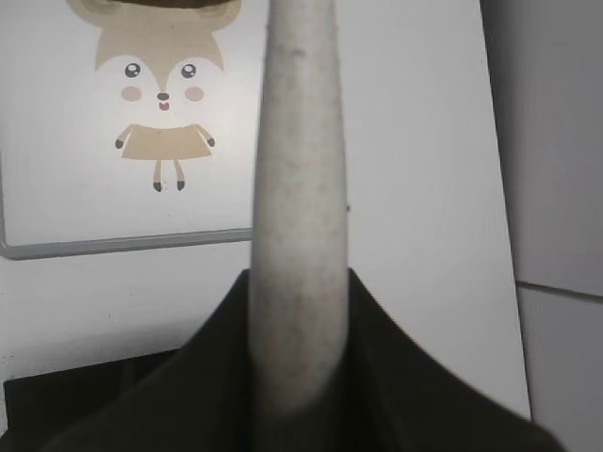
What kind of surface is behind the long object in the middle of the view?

A plain, pale flat surface

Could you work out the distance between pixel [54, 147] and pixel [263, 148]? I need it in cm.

approx 28.5cm

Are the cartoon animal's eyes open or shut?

The cartoon animal's eyes are open.

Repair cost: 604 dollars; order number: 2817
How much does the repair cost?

The repair costs 604 dollars.

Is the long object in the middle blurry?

Yes, the long pale object in the middle looks out of focus.

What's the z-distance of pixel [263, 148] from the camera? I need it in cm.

About 8.7cm.

